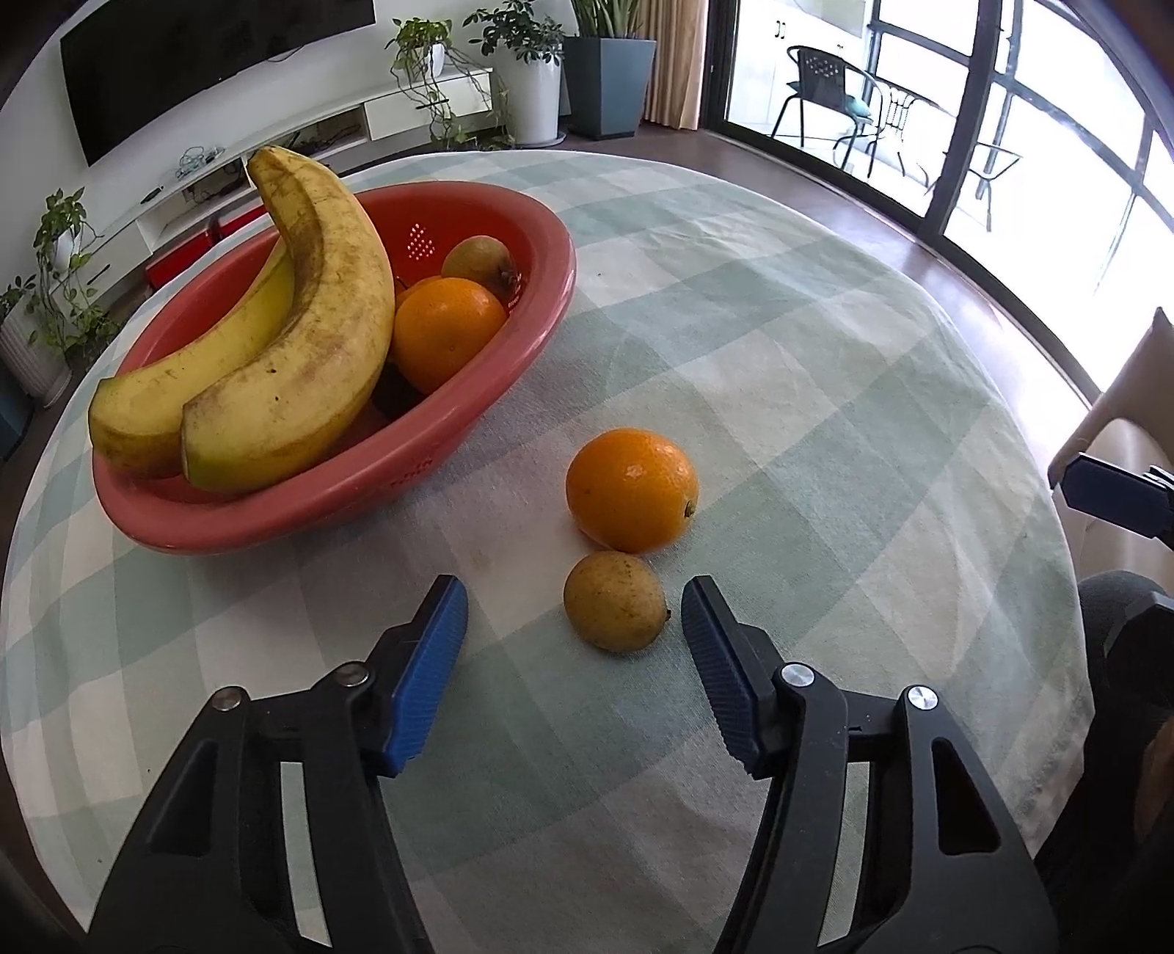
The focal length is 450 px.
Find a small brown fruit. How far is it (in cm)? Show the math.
Position in the image: (613, 597)
Endpoints: (571, 622), (659, 582)
Apparent size = √((659 - 571)² + (622 - 582)²) = 97 px
True size ≈ 2.4 cm
Distance from the camera = focal length × true size / apparent size = 450 × 2.4 / 97 = 11.1 cm
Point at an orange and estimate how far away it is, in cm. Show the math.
Position in the image: (633, 488)
Endpoints: (571, 463), (692, 516)
Apparent size = √((692 - 571)² + (516 - 463)²) = 132 px
True size ≈ 3.6 cm
Distance from the camera = focal length × true size / apparent size = 450 × 3.6 / 132 = 12.3 cm
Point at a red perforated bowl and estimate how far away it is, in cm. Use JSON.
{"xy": [422, 220], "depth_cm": 18.3}
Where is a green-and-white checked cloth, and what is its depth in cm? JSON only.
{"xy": [878, 521], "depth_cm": 13.6}
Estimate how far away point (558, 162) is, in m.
0.329
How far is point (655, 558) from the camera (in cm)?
13.3
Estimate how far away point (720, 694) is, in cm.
8.3
